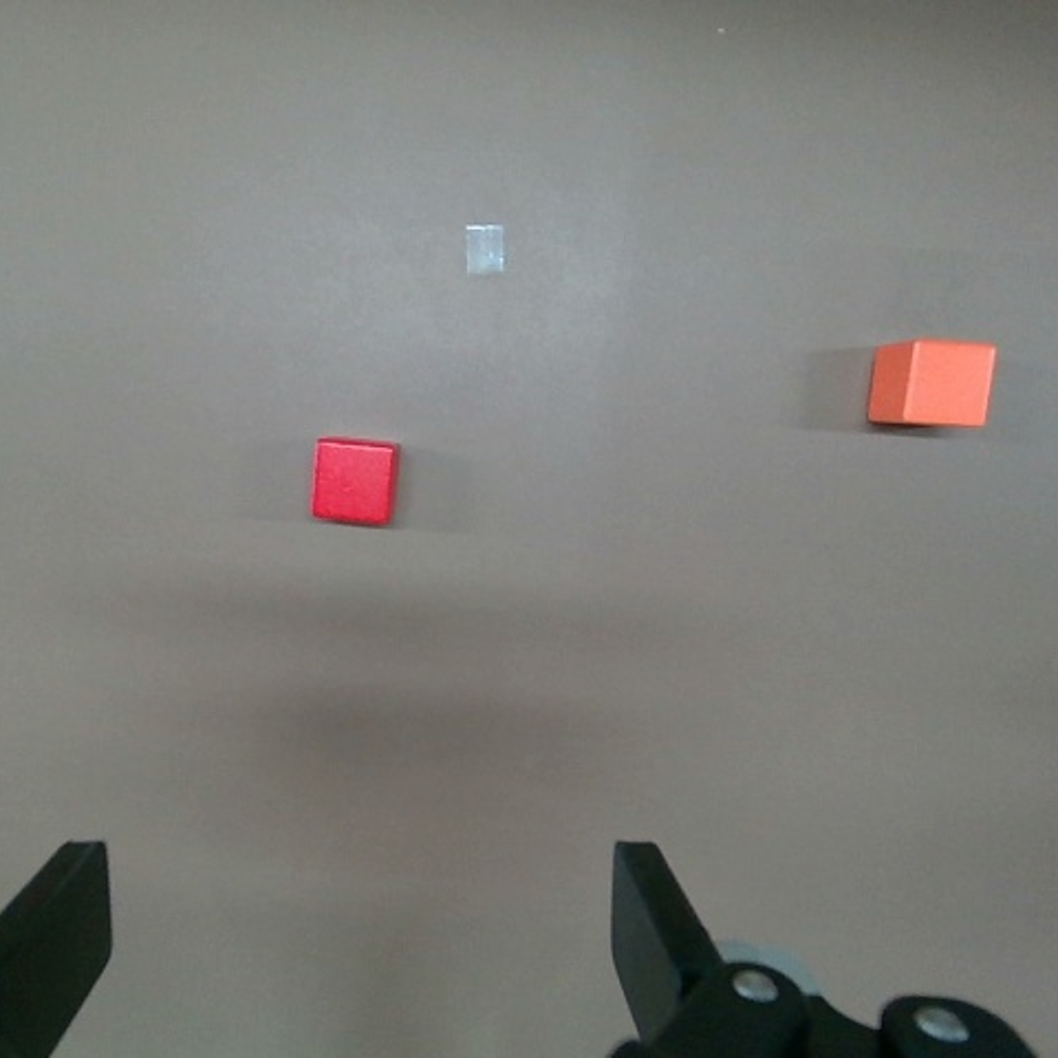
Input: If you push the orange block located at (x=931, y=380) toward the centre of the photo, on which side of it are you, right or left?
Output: right
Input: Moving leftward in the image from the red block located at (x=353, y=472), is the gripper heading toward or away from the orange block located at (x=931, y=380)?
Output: away from
